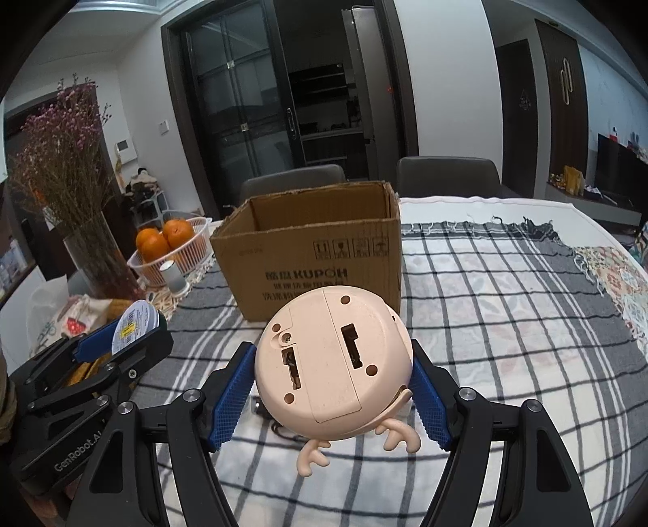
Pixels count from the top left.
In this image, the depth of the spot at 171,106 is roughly 118.6 centimeters.
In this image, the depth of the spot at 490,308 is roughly 30.7 centimeters.
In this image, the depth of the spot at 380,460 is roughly 18.7 centimeters.
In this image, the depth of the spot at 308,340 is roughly 9.7 centimeters.
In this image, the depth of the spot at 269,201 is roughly 39.1 centimeters.
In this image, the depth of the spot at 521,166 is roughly 218.1 centimeters.
